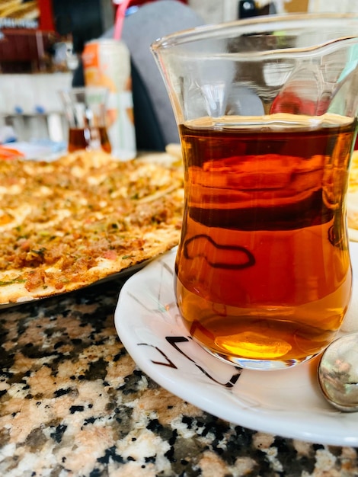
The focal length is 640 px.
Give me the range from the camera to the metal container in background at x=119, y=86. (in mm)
763

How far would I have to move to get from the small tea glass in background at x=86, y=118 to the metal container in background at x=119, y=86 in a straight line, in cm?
7.0

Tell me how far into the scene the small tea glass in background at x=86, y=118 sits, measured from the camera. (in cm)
72.3

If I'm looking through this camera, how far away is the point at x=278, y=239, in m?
0.369

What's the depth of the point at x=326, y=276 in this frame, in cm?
37.4

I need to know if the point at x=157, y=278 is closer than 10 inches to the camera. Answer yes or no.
No

